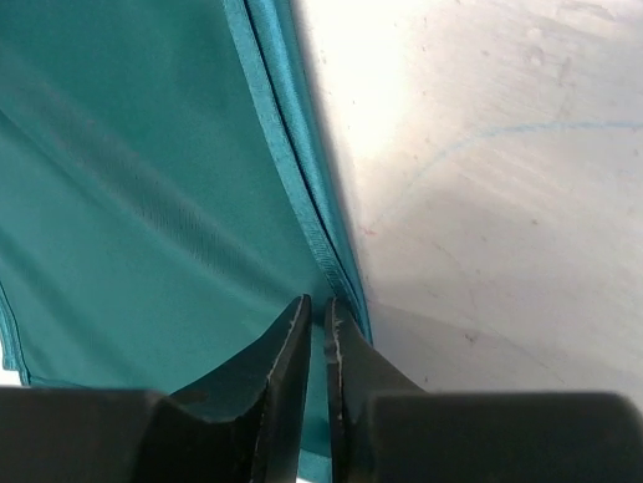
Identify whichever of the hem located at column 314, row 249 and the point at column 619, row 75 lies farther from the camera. the hem located at column 314, row 249
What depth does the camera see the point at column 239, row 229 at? 0.165 meters
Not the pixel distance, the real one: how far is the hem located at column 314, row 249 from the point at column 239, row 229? 0.032 meters
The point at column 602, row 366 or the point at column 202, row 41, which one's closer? the point at column 602, row 366
